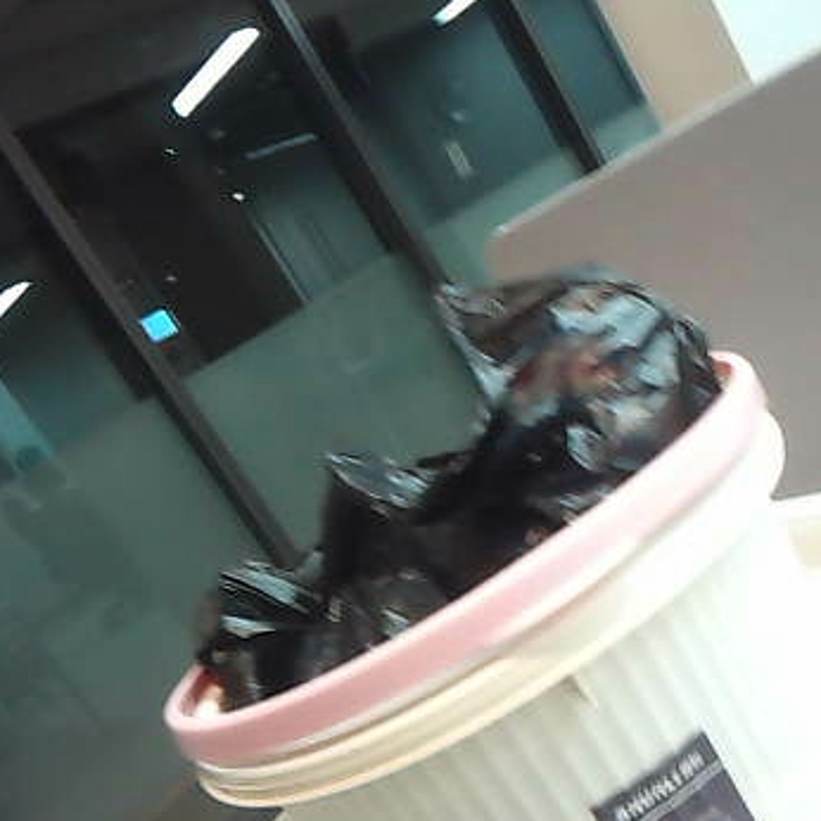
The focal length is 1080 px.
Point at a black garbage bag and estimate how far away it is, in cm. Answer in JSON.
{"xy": [508, 447], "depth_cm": 34.3}
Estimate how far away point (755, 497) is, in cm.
33.6
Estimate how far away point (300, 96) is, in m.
3.661
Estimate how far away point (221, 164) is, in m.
3.491
